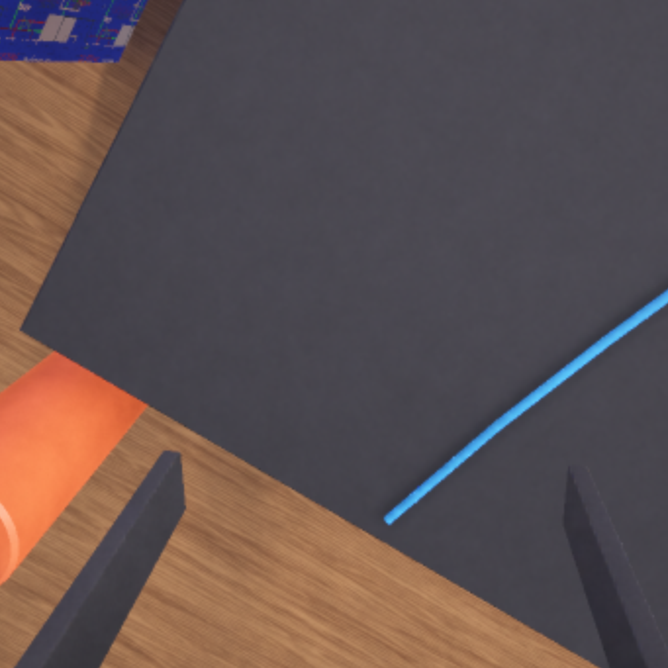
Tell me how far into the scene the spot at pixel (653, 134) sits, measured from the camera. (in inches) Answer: 11.4 inches
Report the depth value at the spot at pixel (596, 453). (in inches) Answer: 14.1 inches
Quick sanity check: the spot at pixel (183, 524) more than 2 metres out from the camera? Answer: No
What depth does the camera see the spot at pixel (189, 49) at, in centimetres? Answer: 30.3 centimetres
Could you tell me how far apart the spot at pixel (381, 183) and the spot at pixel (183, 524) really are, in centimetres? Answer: 114.1 centimetres
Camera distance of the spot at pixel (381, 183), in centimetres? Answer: 31.5 centimetres
